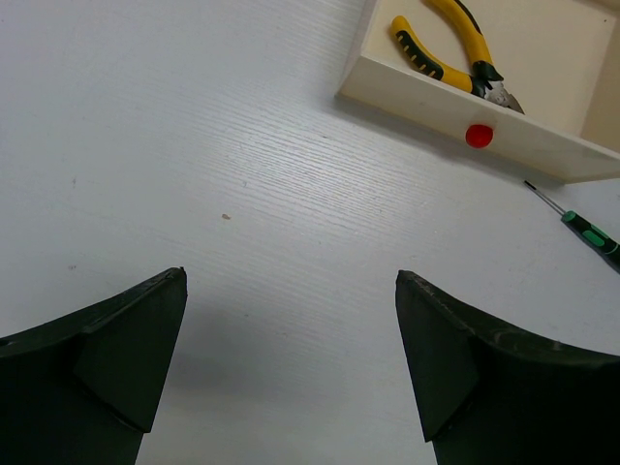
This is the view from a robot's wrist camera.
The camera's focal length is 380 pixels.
I need the yellow handle @ (429,65) lined up with the gripper without moving the gripper. Should I move it left or right, as it appears in the image? left
Is a rightward move of the cream rectangular open-top tray @ (554,48) required to bring it in line with the stationary gripper? Yes or no? No
Is the end effector's horizontal position to the left of the yellow-handled pliers @ (485,82)? Yes or no? Yes
